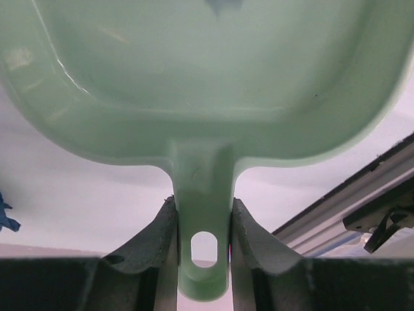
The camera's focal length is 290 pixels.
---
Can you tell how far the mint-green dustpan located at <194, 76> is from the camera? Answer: Maybe 5.2 in.
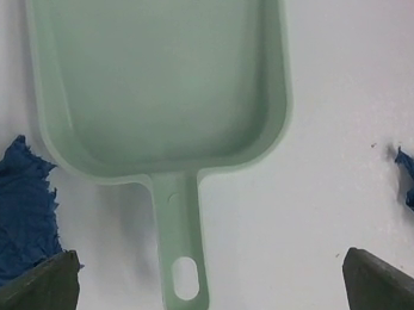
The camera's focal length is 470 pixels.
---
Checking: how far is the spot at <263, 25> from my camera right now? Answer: The spot at <263, 25> sits about 10.9 in away.
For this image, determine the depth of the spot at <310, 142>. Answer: Estimated at 11.0 in.
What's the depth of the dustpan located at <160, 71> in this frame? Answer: Close to 11.0 in.
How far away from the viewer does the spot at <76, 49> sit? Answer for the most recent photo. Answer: 10.9 in or so.
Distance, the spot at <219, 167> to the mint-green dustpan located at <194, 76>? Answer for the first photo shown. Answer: About 1.8 in.
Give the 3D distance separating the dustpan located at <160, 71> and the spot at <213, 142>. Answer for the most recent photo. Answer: About 2.0 in, straight-line.
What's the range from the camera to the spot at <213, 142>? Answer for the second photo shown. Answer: 11.0 in, roughly.
